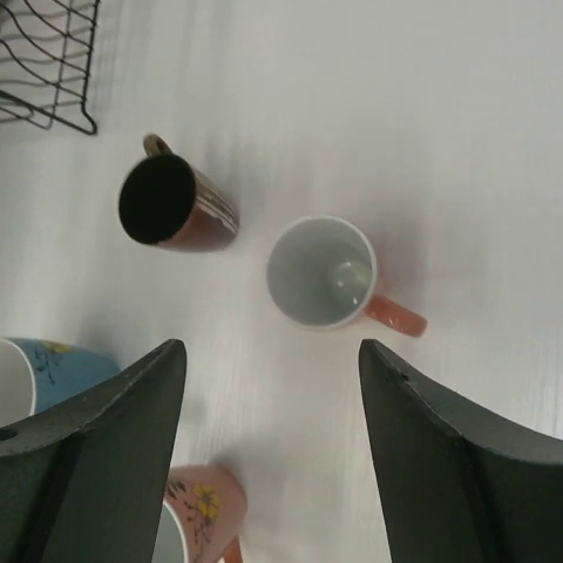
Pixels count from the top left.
The depth of the salmon-pink mug @ <203, 515> is 0.282 m.
The depth of the cup @ <171, 208> is 0.368 m.
To reach the cup @ <171, 208>, the hand has to go left.
To reach the salmon-pink mug @ <203, 515>, the hand has to go left.
